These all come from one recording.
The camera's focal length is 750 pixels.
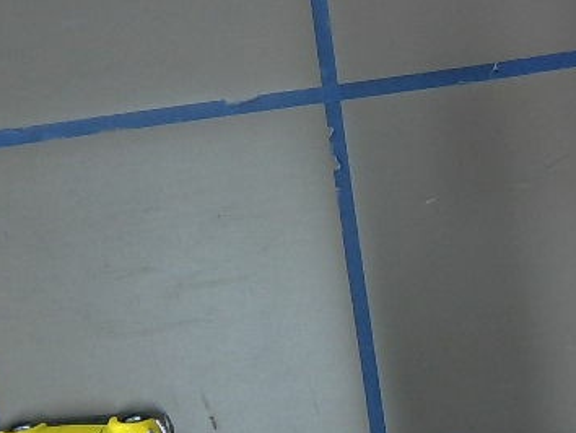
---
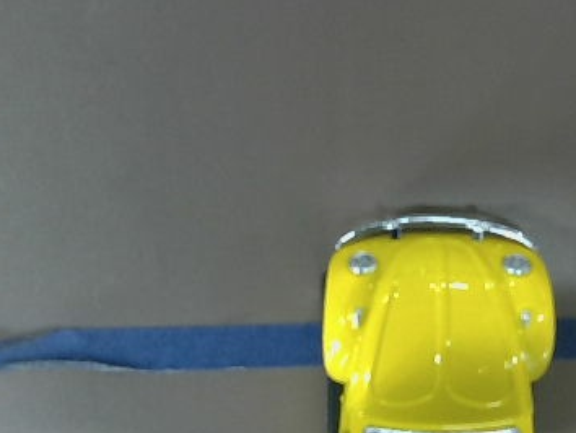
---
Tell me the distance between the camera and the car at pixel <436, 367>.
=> 14.3 centimeters.
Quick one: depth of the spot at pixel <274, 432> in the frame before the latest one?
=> 48.8 centimeters.
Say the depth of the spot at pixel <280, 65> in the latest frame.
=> 16.3 centimeters.
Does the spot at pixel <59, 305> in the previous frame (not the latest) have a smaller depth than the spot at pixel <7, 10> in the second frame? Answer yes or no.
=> No.
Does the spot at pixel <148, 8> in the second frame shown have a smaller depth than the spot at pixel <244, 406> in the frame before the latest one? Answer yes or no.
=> Yes.
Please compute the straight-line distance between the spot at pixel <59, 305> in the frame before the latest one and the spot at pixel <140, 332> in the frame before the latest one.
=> 5.3 centimeters.
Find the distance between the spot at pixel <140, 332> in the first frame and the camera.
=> 48.9 centimeters.
